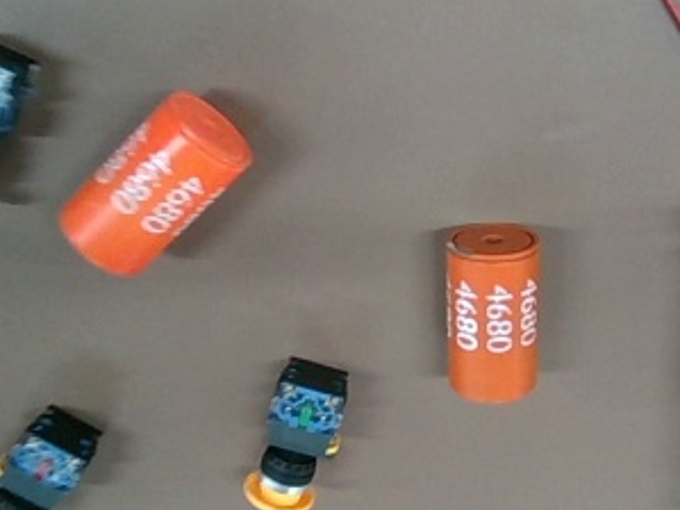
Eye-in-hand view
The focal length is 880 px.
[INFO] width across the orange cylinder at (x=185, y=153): 1.8 inches
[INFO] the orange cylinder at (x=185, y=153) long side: 3.5 inches
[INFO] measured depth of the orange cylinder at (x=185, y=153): 15.2 inches
